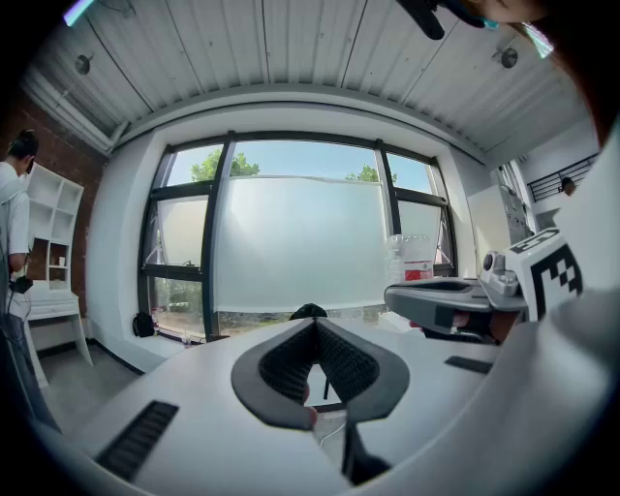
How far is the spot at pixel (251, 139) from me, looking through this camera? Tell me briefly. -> Looks like 1.30 meters.
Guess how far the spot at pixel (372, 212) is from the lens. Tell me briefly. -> 1.36 meters from the camera.
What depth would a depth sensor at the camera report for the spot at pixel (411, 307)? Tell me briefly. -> 0.12 meters from the camera.
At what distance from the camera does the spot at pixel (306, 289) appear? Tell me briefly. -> 1.21 meters.
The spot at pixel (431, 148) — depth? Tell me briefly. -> Around 1.34 meters.
